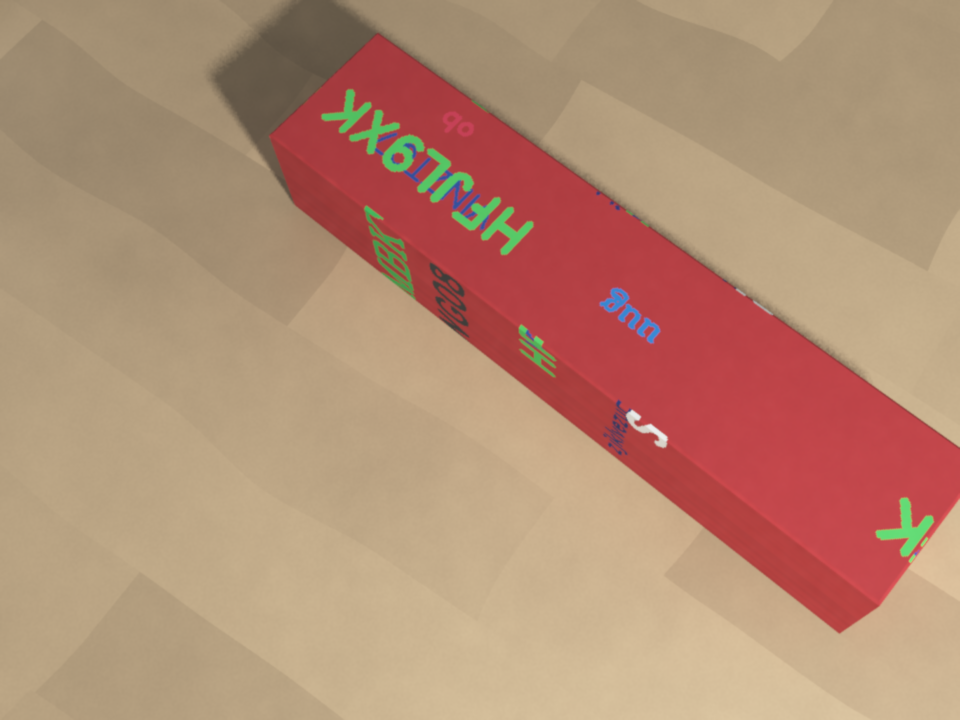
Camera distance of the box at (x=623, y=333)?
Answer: ~0.283m
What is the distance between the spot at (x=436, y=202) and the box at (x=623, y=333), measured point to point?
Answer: ~0.057m
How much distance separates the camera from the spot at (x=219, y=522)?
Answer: ~0.309m
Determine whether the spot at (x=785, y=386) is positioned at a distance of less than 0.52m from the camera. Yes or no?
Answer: Yes
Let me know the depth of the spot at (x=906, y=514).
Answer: ~0.264m
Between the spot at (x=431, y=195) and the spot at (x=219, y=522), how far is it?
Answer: ~0.100m
